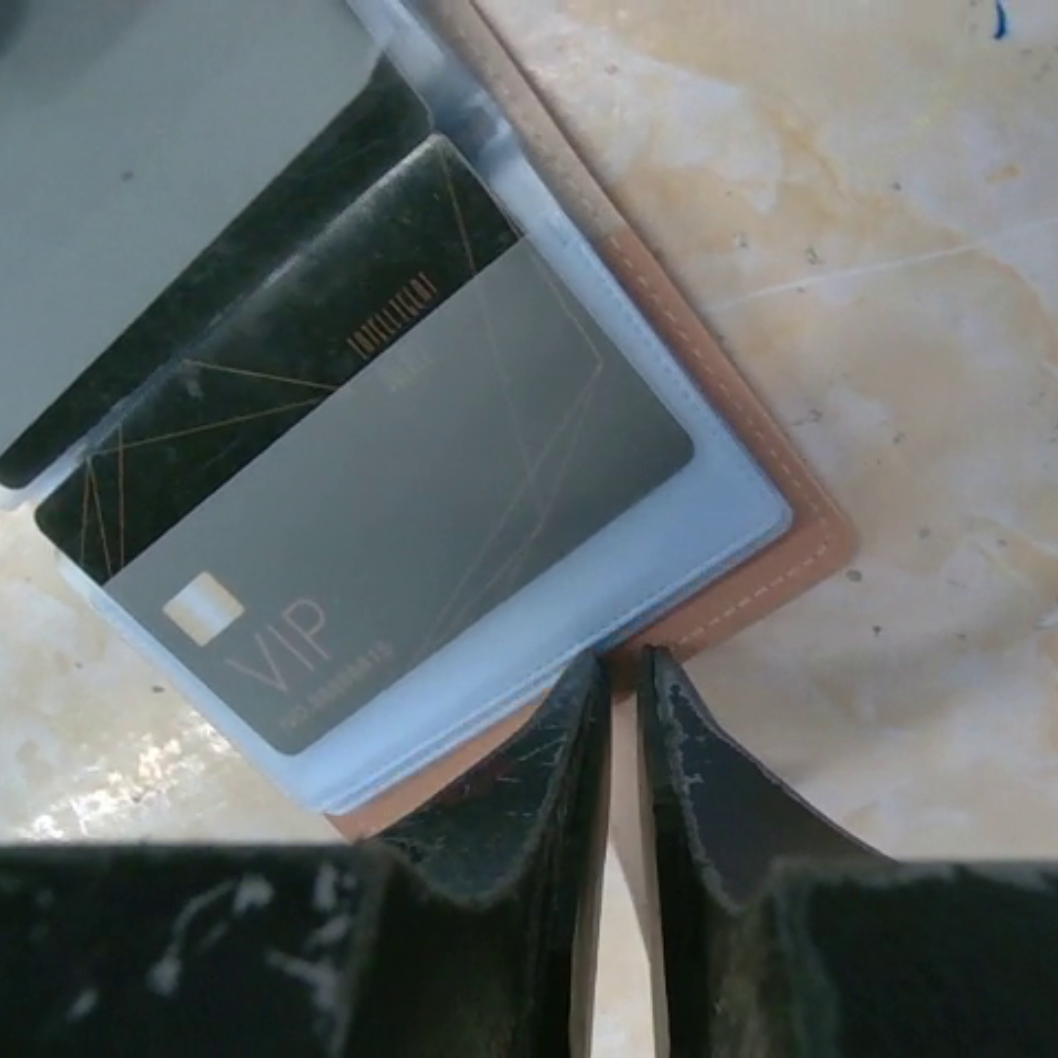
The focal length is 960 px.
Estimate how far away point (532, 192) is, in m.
0.12
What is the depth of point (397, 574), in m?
0.14
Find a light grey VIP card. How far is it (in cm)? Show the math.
Pixel: (488, 446)
Edge pixels: (315, 412), (481, 615)
Apparent span = √((481 - 315)² + (615 - 412)²) = 262 px
True span ≈ 3.7 cm
Distance = focal length · true span / apparent span = 960 · 3.7 / 262 = 13.6 cm
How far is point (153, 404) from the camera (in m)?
0.13
